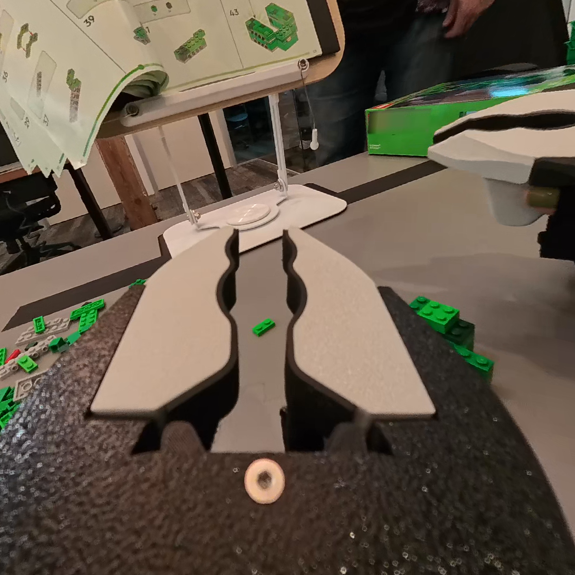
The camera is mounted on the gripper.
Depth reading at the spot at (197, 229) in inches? The depth is 17.2in.
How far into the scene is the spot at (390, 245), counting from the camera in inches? It's about 12.5in away.
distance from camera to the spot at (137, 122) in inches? About 12.0in.
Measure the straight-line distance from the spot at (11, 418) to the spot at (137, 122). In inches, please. roughly 12.9in
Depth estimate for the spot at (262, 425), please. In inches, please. 7.4in or so.
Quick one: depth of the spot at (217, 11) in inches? The camera is 12.1in from the spot at (217, 11).
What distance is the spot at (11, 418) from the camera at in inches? About 2.4in.
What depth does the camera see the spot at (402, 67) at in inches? The depth is 33.3in.
